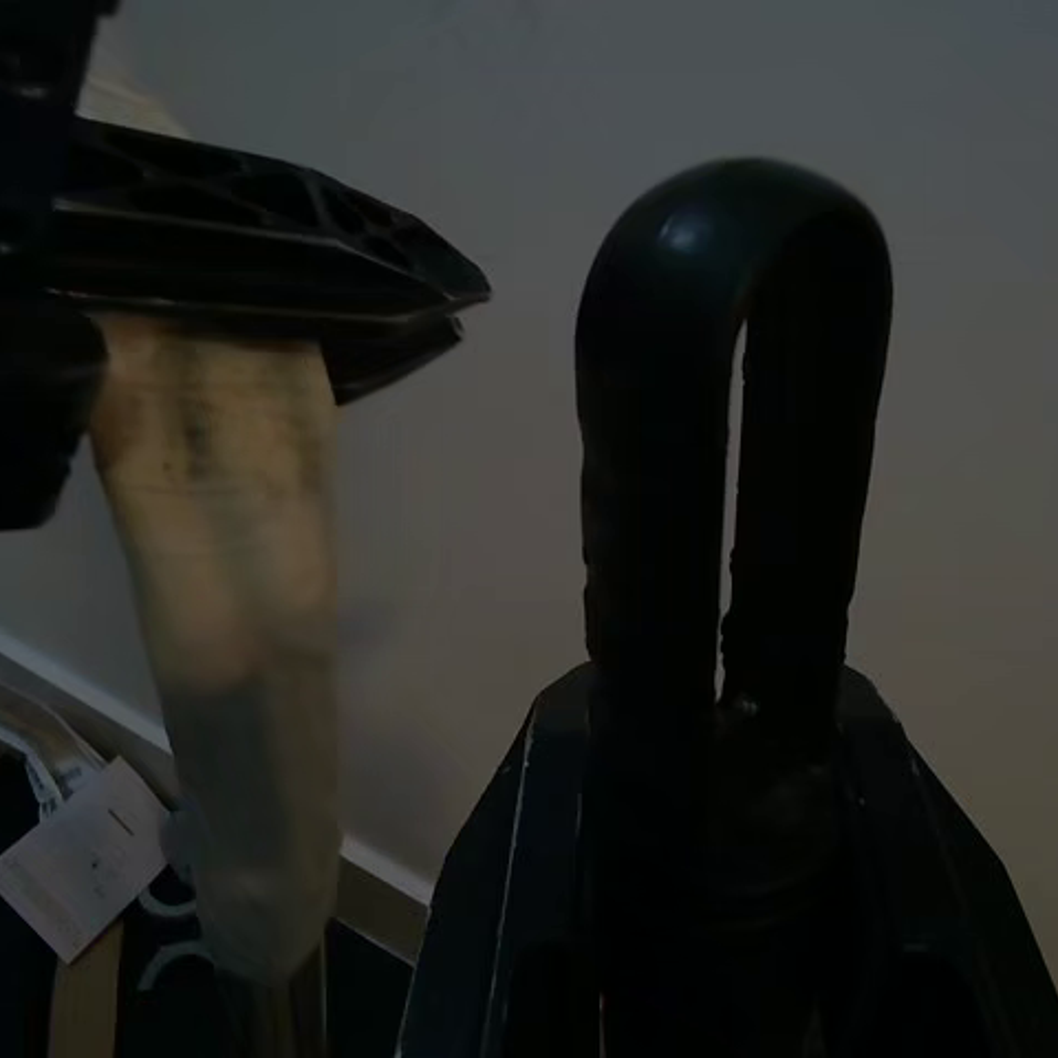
**What gripper opening do I need for the black looped handle?
a. 0.9 in
b. 0.4 in
c. 0.2 in**
a

**How far does the camera sit from the black looped handle?
a. 1.2 in
b. 2.6 in
c. 5.6 in**
b

**wondering how long the black looped handle is
a. 1.7 in
b. 0.9 in
c. 5.6 in
d. 3.1 in**
a

